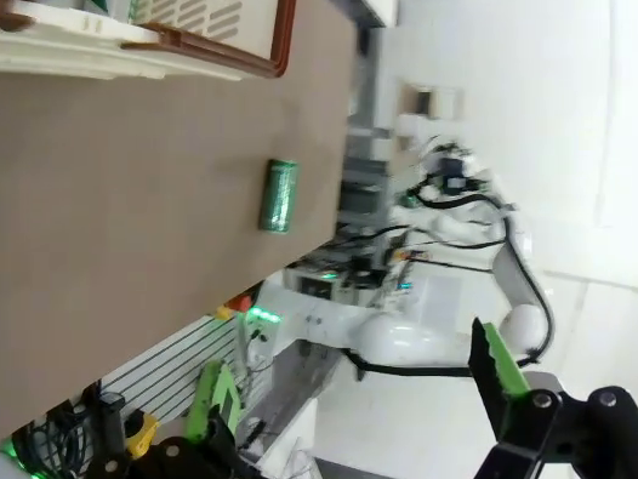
[INFO] point (77, 315) distance from the basket at (214, 44): 0.33 meters
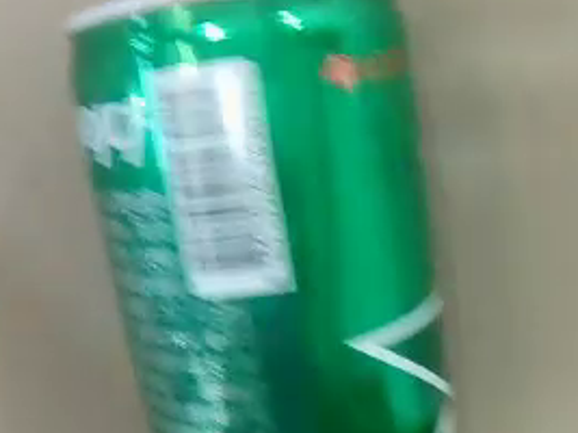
[INFO] the green can at (278, 340) distance from point (109, 388): 0.06 meters
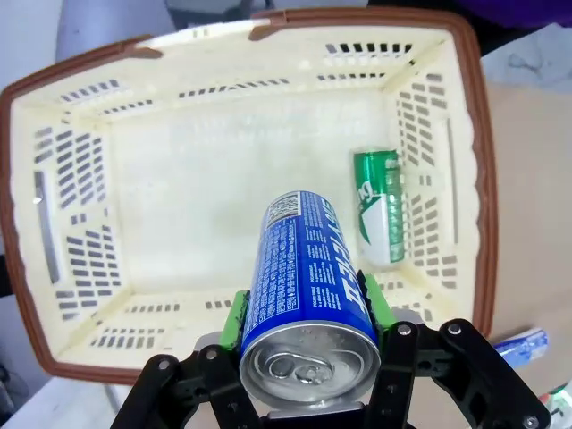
[INFO] the held can at (306, 273) distance from the green can at (381, 205): 0.24 meters
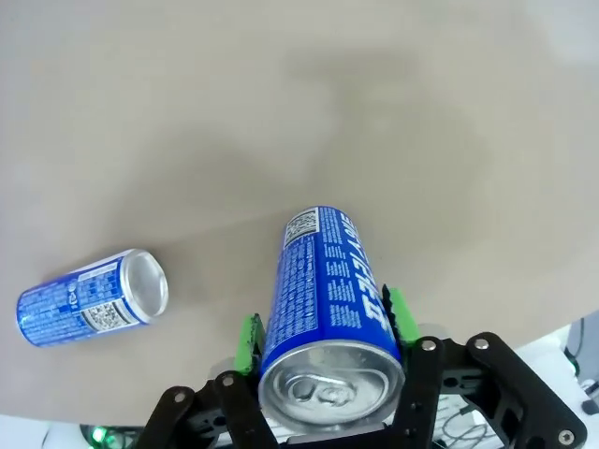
[INFO] point (345, 223) distance from point (201, 109): 0.11 meters
